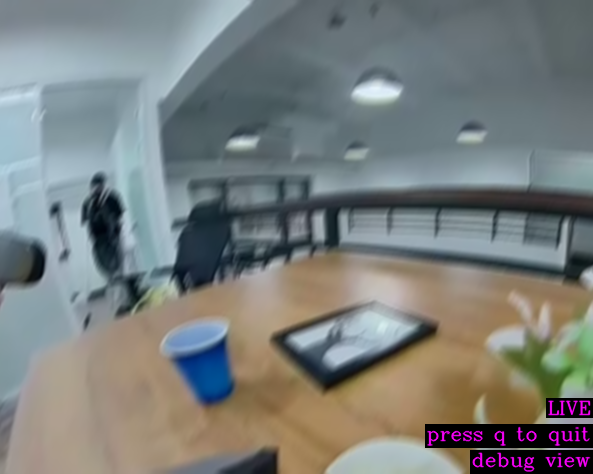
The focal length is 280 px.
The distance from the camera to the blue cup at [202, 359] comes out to 0.27 meters.
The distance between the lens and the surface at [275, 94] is 5.44 meters.
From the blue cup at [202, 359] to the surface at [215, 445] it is 0.09 meters.
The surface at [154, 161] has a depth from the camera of 2.71 meters.
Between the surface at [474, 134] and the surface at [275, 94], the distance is 3.76 meters.
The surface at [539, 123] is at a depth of 3.85 meters.
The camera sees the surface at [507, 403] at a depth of 0.18 meters.
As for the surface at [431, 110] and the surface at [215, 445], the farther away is the surface at [431, 110].
